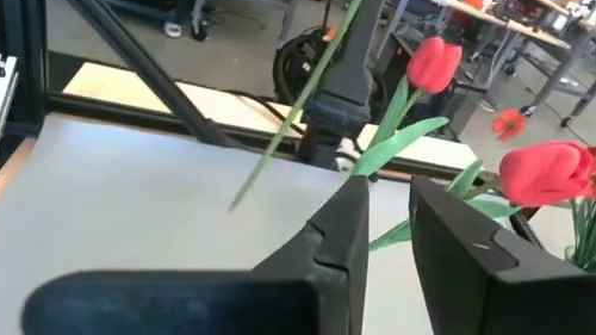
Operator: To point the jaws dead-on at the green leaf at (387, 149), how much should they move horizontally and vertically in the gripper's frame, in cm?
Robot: right 1.9 cm, down 7.6 cm
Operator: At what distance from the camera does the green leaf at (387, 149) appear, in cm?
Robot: 31.5 cm
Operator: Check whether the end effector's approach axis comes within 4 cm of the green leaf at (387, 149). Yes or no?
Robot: no
